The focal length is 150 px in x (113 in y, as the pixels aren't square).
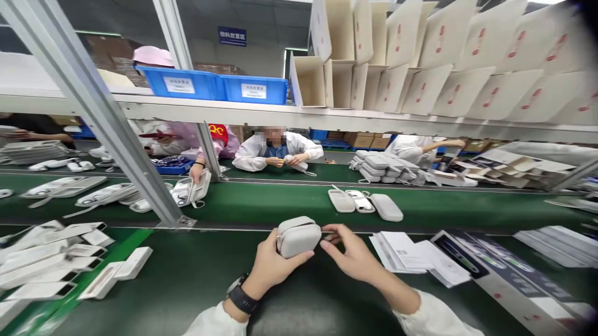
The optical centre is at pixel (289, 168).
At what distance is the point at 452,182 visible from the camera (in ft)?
3.102

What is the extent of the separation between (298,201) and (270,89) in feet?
1.848

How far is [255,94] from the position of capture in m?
0.306

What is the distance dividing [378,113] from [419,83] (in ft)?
0.289

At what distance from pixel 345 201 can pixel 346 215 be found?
8.2cm

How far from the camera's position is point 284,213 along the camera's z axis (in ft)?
2.047

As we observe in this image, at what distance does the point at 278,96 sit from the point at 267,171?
0.707 meters

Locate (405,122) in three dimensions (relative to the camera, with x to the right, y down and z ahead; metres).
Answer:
(0.249, -0.130, 0.313)

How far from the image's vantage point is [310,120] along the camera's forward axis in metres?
0.307

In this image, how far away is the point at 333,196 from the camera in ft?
2.321

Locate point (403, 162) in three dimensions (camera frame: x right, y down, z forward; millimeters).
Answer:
(686, -42, 883)

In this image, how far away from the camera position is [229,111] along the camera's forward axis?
0.299 metres

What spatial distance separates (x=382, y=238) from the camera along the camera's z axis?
0.477 meters

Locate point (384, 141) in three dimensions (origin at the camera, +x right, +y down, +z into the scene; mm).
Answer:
(2300, -872, 3542)

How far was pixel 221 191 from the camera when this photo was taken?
2.482 feet

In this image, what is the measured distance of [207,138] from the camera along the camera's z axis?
0.624 meters

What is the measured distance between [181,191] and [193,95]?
52.4 centimetres
